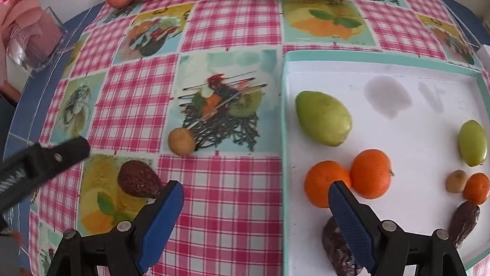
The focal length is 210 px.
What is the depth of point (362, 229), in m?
0.07
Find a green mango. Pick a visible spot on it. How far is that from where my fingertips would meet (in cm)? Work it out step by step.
Where the fingertips would meet: pixel (256, 184), depth: about 12.9 cm
Green mango: pixel (323, 118), depth: about 14.9 cm
Forward = object depth - fingertip depth = 14.9 - 12.9 = 2.0 cm
Right of the fingertips: about 4.9 cm
Down from the fingertips: about -4.2 cm
Distance = sqrt(forward^2 + right^2 + down^2) = sqrt(2.0^2 + 4.9^2 + (-4.2)^2) = 6.8 cm
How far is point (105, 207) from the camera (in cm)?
17.3
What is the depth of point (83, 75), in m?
0.25
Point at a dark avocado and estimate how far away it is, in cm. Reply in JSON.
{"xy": [338, 251], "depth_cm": 12.0}
